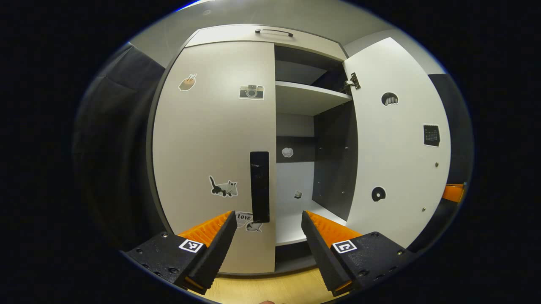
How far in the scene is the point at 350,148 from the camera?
0.358 metres

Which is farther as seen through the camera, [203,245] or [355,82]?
[355,82]

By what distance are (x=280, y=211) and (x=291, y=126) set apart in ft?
1.377

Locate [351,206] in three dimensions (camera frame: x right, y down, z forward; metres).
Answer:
(0.247, 0.182, 0.332)

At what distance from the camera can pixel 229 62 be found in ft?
0.727

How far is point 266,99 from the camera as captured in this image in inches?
9.56

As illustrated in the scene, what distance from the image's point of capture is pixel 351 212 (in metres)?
0.322

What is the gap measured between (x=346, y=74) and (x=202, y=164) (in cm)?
48.7

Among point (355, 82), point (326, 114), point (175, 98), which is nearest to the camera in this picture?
point (175, 98)

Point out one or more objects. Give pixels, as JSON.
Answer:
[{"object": "tall pale double-door shoe cabinet", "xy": [270, 40]}]

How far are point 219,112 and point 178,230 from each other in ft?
1.042

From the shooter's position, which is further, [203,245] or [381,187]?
[381,187]

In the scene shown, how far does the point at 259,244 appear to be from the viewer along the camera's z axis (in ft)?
0.838

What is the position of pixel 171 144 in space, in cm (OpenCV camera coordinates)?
(-18.6, -2.0, 20.6)

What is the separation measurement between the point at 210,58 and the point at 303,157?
557 millimetres

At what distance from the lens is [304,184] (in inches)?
24.34

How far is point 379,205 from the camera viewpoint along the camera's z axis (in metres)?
0.219

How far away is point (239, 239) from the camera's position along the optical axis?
24.5cm
